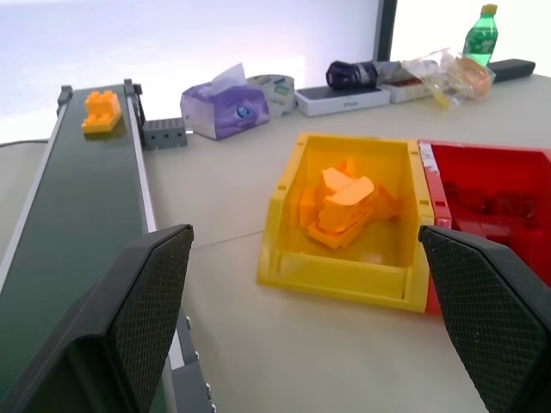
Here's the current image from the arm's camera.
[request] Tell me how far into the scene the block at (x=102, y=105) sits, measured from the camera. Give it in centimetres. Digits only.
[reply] 42.8
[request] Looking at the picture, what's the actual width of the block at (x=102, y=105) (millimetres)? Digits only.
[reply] 39
